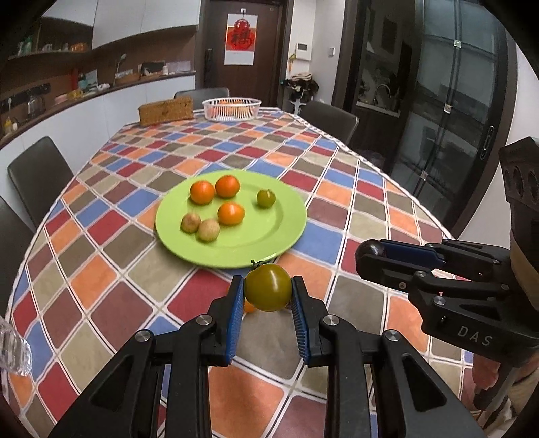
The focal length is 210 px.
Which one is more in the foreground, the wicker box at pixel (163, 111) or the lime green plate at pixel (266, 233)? The closer one is the lime green plate.
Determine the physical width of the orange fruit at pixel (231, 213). Probably around 3.6 centimeters.
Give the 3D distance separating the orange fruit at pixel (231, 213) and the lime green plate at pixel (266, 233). That's roughly 5.5 centimeters.
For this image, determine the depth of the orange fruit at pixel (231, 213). The camera is 27.3 centimeters from the orange fruit at pixel (231, 213).
